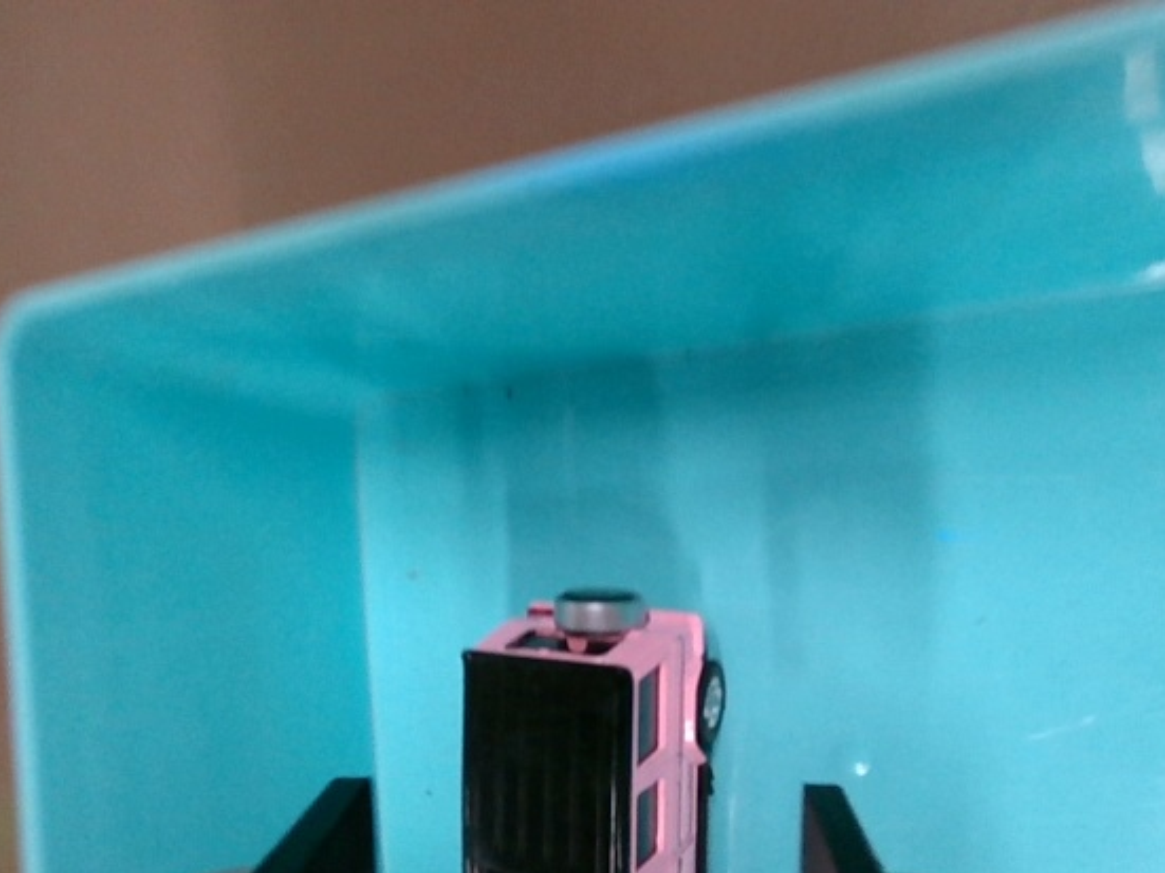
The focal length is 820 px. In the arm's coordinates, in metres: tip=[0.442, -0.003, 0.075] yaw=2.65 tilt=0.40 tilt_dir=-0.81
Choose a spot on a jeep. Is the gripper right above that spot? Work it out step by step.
Jeep: at (593, 827)
Going straight down, the gripper lands at: (608, 796)
Gap right in the image ~ -0.004 m
Gap up in the image ~ -0.007 m
Image right, in the arm's axes = (cos(yaw), sin(yaw)) = (cos(2.65), sin(2.65)) = (-0.882, 0.472)
Image up, in the arm's axes = (-sin(yaw), cos(yaw)) = (-0.472, -0.882)
Move = gap right * image right + gap up * image up = -0.004 * (-0.882, 0.472) + (-0.007) * (-0.472, -0.882) = (0.007, 0.004) m
Goal = tip + move = (0.442, -0.003) + (0.007, 0.004) = (0.449, 0.001) m
Distance to move = sqrt(0.007**2 + 0.004**2) = 0.008 m
Lined up (within 0.02 m)? 0.008 < 0.02, so yes
